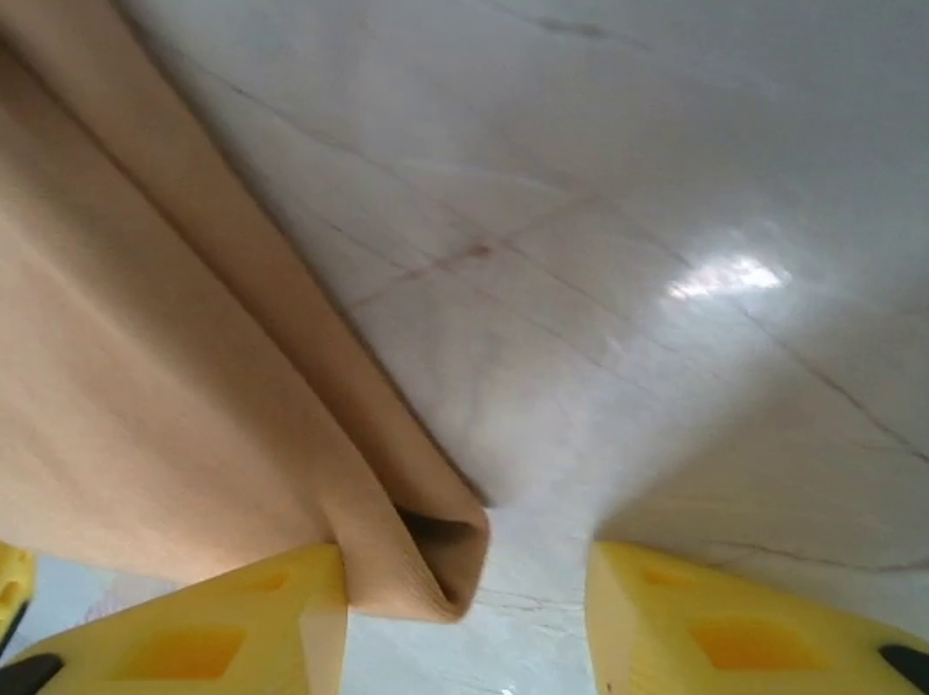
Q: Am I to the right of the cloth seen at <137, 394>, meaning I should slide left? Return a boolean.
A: true
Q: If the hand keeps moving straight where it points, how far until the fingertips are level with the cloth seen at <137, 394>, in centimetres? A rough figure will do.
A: 1
